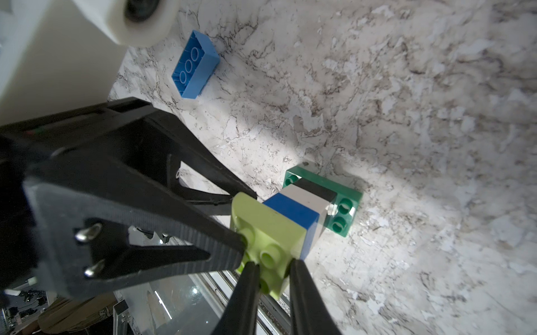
L/R of the green brick near column 338, row 222 w.r.t. gripper: right
the green brick near column 338, row 222 along-axis offset from fingertips: 5.1 centimeters
